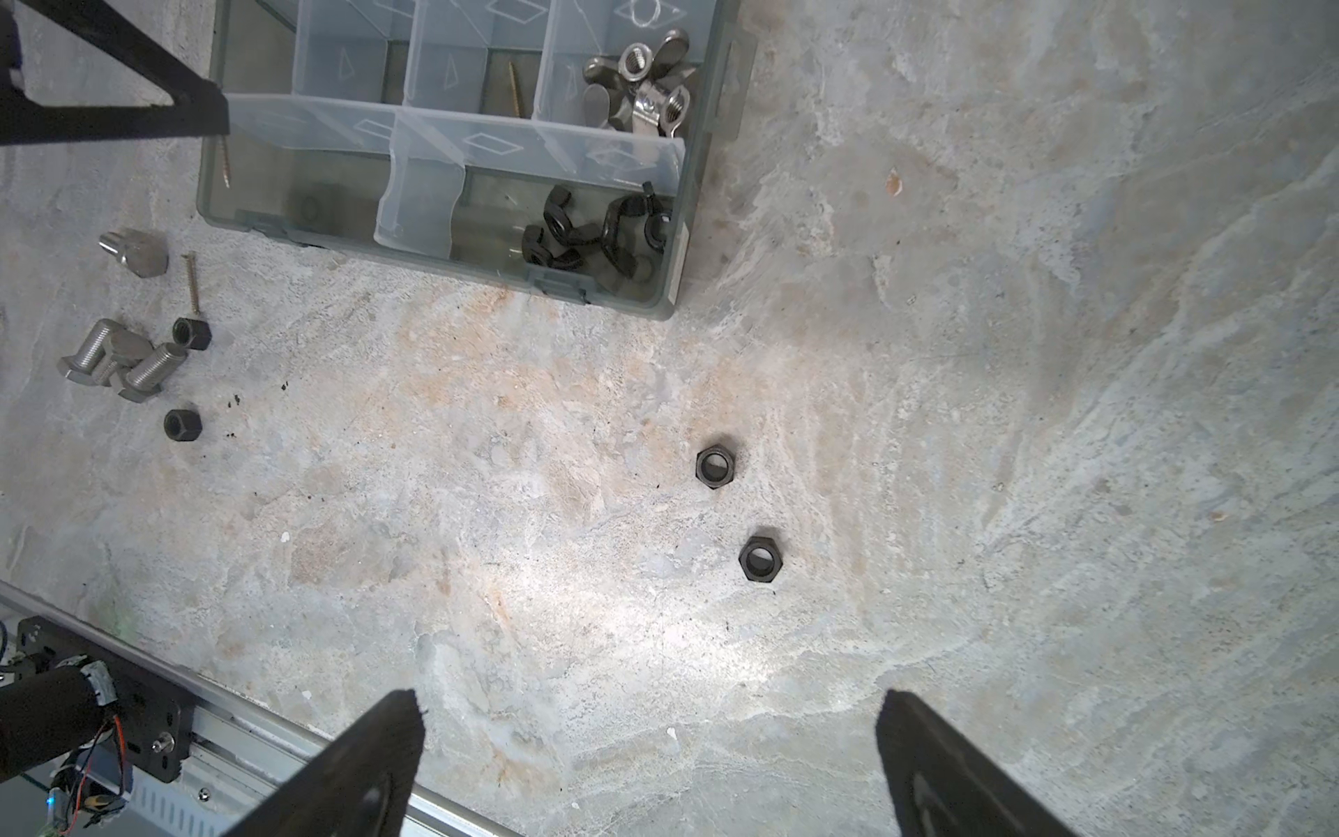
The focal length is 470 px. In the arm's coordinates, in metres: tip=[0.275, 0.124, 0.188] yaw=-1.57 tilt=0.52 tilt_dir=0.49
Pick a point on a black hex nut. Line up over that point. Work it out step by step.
Black hex nut: at (760, 556)
Where the gripper would land: (724, 542)
Gap right in the image ≈ 0.020 m
Gap up in the image ≈ -0.005 m
Image right, in the arm's axes = (cos(yaw), sin(yaw)) = (cos(-1.57), sin(-1.57)) = (0.001, -1.000)
Image up, in the arm's axes = (-sin(yaw), cos(yaw)) = (1.000, 0.001)
Move = gap right × image right + gap up × image up = 0.020 × (0.001, -1.000) + (-0.005) × (1.000, 0.001) = (-0.005, -0.020) m
New position = tip + move = (0.275, 0.124) + (-0.005, -0.020) = (0.270, 0.104) m
Length of the move = √((-0.005)² + (-0.020)²) = 0.021 m
Already lined up (within 0.02 m)? 0.021 ≥ 0.02, so no
